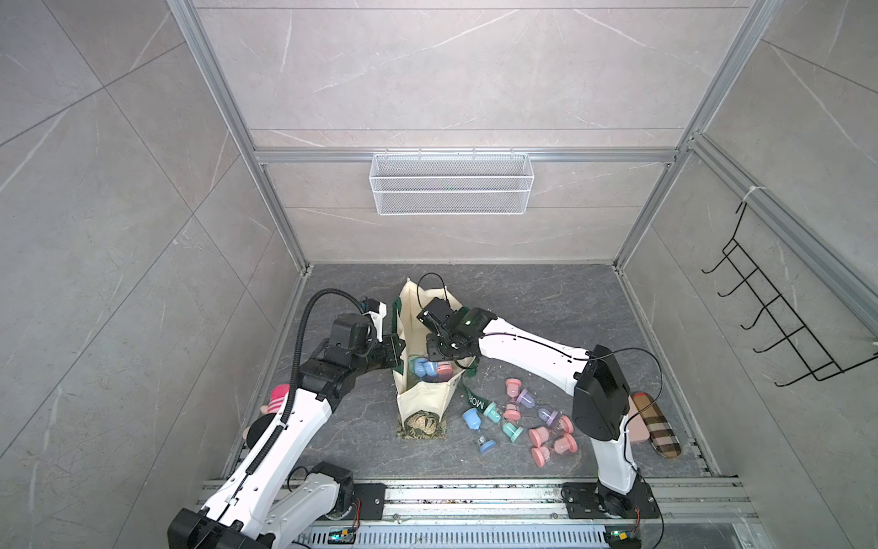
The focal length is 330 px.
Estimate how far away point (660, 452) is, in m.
0.80
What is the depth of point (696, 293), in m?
0.92
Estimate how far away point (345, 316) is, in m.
0.59
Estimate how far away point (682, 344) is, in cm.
97.2
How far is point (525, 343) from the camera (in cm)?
56.1
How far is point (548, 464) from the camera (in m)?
0.80
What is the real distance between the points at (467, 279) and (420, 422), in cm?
53.2
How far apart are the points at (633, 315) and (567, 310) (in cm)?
22.3
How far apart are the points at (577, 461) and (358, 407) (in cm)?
57.0
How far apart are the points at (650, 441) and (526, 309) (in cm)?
48.5
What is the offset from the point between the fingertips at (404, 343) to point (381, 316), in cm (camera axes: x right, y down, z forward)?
-4.0, -6.9, -7.7
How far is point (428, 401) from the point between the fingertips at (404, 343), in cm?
14.3
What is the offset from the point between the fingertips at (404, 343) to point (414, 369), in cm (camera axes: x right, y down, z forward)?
1.3, 9.0, 11.9
